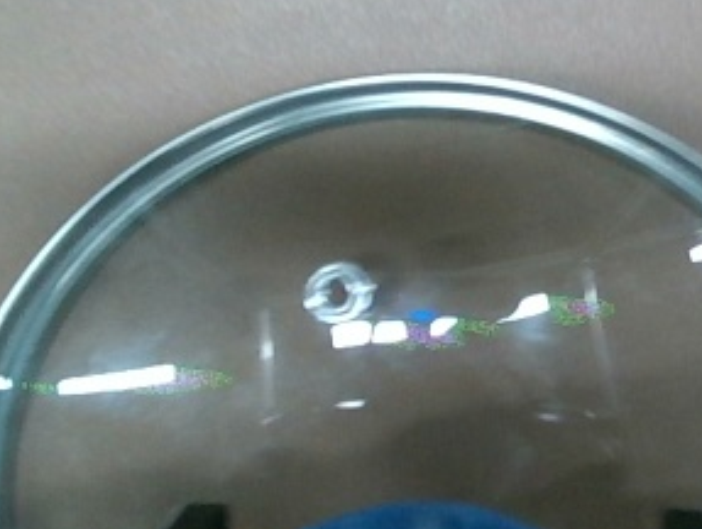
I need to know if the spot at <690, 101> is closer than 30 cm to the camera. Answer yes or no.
yes

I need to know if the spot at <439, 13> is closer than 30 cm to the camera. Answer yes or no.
yes

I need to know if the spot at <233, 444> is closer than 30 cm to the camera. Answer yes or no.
yes

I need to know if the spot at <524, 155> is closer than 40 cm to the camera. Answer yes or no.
yes

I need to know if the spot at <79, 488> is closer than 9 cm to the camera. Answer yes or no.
no

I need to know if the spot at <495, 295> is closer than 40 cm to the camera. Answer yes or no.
yes

